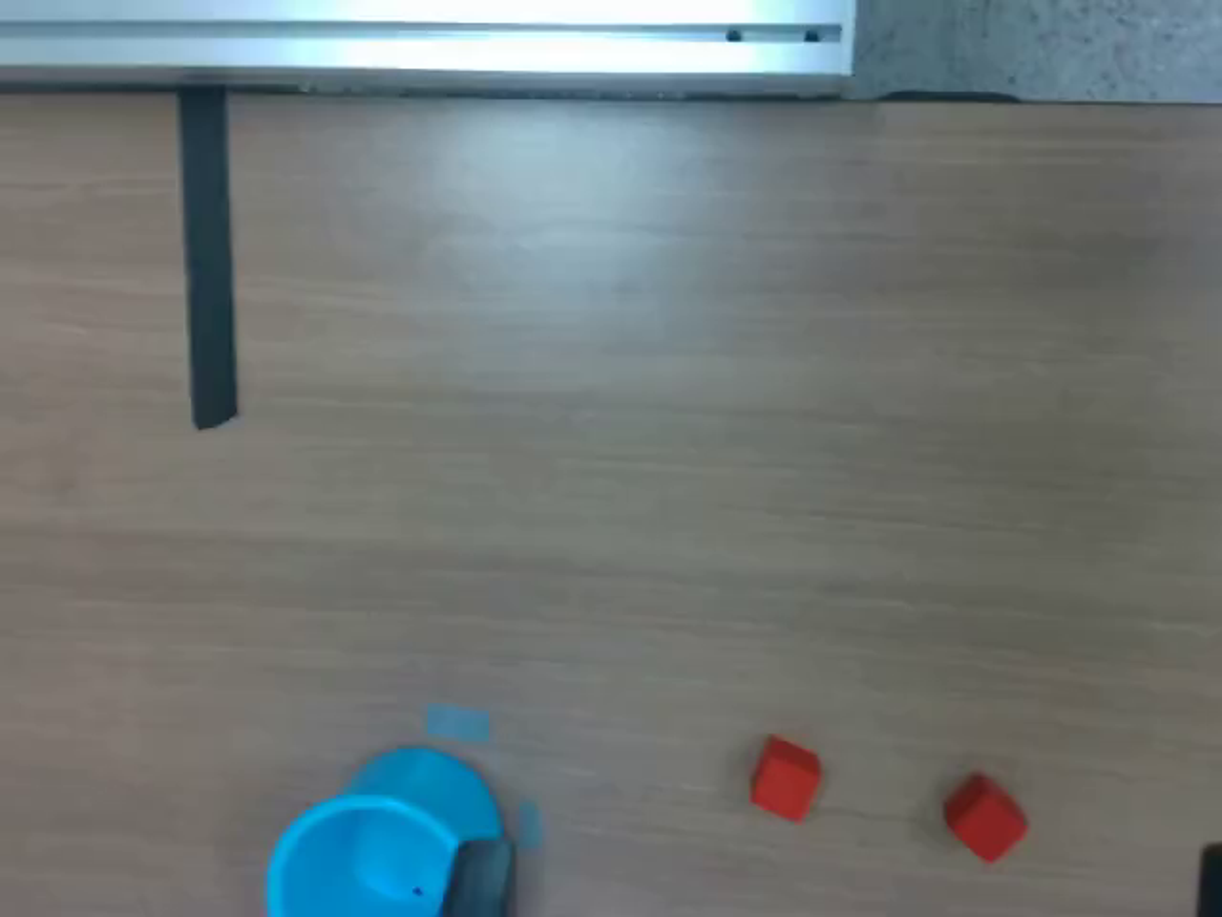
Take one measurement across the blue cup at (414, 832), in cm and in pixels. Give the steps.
Physical size ≈ 10.1 cm
Endpoints: (285, 832), (501, 832)
Size in the image = 501 - 285 = 216 px
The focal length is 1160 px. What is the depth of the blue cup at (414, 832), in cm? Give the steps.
Distance = focal length · physical size / size in the image = 1160 · 10.1 / 216 = 54.2 cm
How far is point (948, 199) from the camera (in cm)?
50.4
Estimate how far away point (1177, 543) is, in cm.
51.8
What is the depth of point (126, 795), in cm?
61.4
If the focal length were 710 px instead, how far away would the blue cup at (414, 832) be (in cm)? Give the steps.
Distance = focal length · physical size / size in the image = 710 · 10.1 / 216 = 33.2 cm
